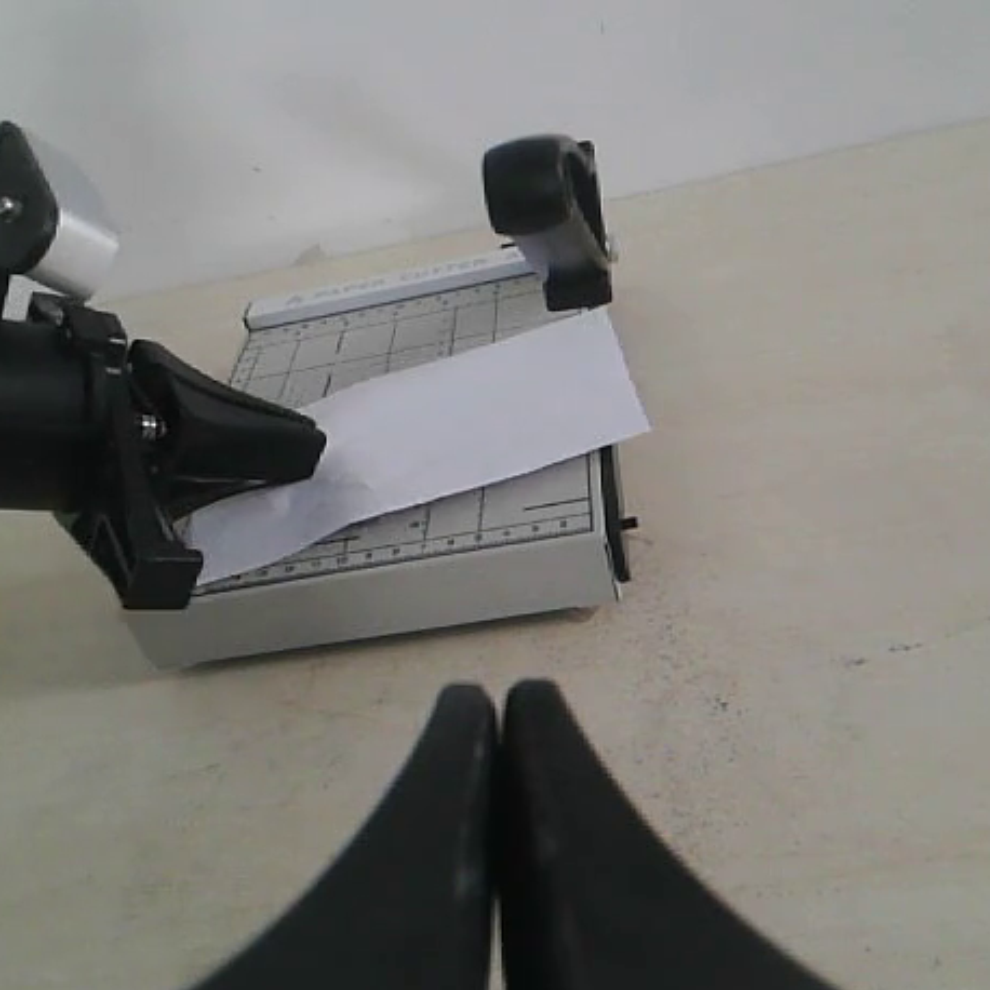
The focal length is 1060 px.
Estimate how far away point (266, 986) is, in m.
0.063
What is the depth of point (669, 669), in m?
0.351
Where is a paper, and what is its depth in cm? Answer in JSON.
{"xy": [530, 400], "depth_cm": 42.9}
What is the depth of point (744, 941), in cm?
7.1
